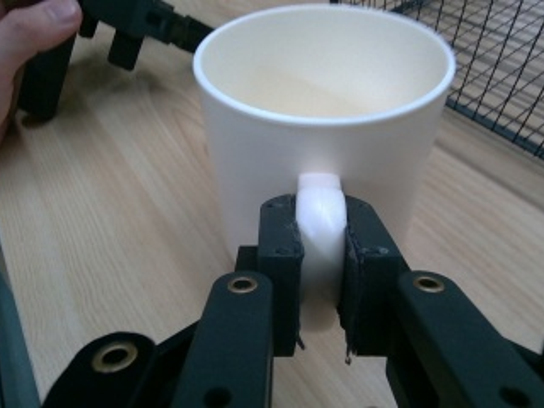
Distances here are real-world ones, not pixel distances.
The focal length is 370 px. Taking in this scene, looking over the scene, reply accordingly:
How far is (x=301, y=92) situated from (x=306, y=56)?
0.02m

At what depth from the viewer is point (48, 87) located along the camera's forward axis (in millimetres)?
260

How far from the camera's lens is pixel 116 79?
30.0 cm

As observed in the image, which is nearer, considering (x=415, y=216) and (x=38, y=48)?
(x=415, y=216)

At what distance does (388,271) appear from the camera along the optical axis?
0.234 ft

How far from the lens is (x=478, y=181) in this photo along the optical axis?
0.19 meters

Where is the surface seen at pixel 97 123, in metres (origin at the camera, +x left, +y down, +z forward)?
(0.124, -0.058, 0.267)

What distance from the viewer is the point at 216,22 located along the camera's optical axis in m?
0.34

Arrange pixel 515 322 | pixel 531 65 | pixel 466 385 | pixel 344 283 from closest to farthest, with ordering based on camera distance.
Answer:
pixel 466 385, pixel 344 283, pixel 515 322, pixel 531 65

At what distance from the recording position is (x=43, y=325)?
0.17 metres

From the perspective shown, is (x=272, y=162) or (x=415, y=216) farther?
(x=415, y=216)

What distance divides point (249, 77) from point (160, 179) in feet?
0.34

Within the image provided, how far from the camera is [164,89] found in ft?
0.93

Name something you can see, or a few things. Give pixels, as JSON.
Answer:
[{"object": "white mug", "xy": [323, 109]}]

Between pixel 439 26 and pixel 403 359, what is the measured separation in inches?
11.96

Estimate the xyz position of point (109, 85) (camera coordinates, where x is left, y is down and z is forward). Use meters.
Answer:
(0.128, -0.094, 0.296)

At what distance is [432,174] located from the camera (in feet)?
0.65

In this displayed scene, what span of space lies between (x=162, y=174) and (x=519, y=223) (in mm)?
195
